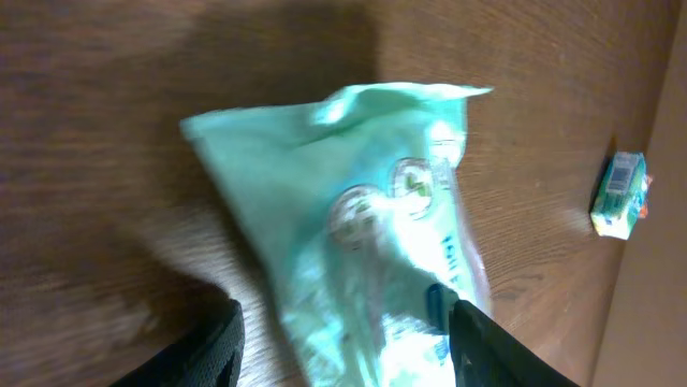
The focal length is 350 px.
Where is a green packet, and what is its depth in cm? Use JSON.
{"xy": [618, 209], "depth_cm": 33.5}
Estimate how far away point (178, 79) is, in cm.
7.9
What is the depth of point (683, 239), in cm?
48.7
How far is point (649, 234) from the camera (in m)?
0.511
